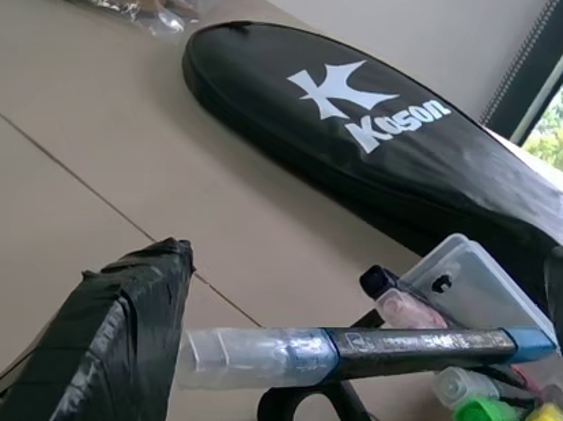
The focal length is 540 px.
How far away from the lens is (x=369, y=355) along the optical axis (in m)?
0.13

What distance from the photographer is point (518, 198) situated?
1.018 feet

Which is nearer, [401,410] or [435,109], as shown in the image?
[401,410]

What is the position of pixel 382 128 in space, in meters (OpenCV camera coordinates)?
(0.065, -0.052, 0.337)

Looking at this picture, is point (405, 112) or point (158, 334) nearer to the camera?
point (158, 334)

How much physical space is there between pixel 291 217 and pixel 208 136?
0.09 metres

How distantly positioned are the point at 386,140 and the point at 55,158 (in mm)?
187

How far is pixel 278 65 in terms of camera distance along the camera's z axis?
0.38m

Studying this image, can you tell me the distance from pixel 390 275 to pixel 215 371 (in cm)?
7.5

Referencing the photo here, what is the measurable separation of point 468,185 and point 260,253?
0.415ft

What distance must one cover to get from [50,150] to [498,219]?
0.800 ft

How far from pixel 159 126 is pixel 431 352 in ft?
0.82

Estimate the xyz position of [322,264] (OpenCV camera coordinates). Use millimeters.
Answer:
(22, 28, 280)

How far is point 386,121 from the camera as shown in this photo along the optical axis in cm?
34.8

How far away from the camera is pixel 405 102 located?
391 mm

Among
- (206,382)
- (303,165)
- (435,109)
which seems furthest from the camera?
(435,109)

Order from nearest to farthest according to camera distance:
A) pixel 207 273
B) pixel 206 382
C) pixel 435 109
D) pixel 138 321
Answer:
pixel 138 321 < pixel 206 382 < pixel 207 273 < pixel 435 109

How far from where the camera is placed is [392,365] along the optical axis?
0.430 ft

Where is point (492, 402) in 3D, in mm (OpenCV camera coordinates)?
(57, 52, 140)

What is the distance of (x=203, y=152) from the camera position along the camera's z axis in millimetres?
332

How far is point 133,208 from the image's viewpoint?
0.28m

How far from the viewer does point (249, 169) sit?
330 millimetres

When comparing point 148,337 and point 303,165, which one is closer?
point 148,337
